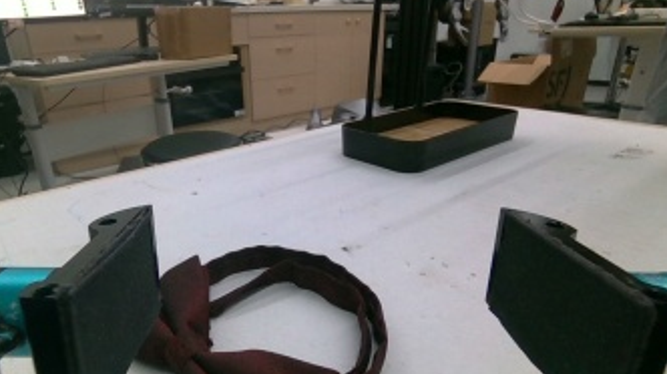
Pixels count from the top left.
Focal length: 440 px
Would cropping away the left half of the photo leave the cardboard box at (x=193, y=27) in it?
no
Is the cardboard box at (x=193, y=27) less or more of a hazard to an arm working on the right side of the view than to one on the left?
less
